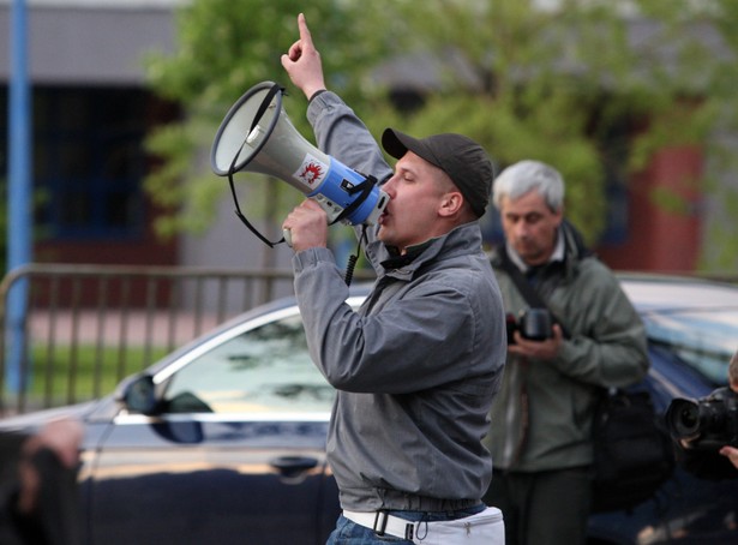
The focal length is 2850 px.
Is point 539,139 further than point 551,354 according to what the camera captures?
Yes

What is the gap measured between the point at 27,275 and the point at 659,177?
25393 millimetres

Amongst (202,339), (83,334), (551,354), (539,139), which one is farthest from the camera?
(539,139)

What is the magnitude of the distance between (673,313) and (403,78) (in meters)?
26.8

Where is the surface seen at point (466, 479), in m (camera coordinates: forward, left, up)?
(7.12, -0.24, -0.52)

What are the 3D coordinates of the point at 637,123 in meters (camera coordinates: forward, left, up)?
(40.16, -3.79, 2.11)

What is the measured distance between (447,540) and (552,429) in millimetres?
2691

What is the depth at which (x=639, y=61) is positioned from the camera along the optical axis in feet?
92.7

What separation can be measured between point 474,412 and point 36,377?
44.5 ft

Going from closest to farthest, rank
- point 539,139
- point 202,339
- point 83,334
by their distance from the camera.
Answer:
1. point 202,339
2. point 83,334
3. point 539,139

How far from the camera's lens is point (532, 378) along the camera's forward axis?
9.94 m

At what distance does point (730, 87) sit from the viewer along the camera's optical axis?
27.9m

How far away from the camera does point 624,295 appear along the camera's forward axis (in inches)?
396

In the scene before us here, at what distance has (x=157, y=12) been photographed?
39562 millimetres

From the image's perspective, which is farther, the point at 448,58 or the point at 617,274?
the point at 448,58

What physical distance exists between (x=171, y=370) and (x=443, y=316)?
4.47 m

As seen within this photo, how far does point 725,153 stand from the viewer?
29250 mm

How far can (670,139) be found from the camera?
2864 centimetres

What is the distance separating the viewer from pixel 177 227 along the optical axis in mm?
29484

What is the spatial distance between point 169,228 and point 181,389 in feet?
51.3

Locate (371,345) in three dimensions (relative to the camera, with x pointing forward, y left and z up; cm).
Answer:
(679, -1, -17)

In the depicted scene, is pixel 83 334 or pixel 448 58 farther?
pixel 448 58

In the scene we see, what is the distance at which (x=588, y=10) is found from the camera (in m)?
27.7
